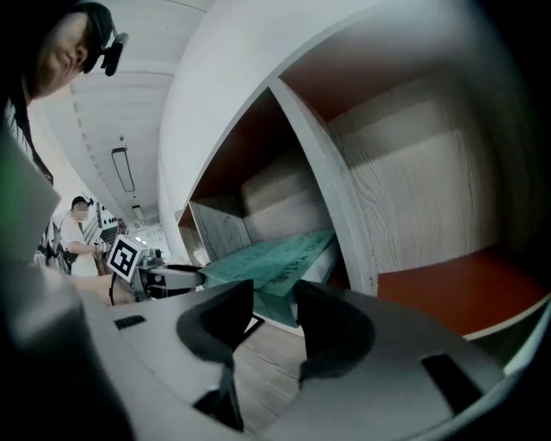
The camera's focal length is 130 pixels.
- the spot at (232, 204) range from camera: 36.8 centimetres
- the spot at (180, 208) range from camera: 91.0 centimetres
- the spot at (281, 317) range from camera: 9.6 centimetres
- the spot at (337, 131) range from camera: 16.8 centimetres
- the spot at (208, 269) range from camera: 20.8 centimetres
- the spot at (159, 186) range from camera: 175.1 centimetres
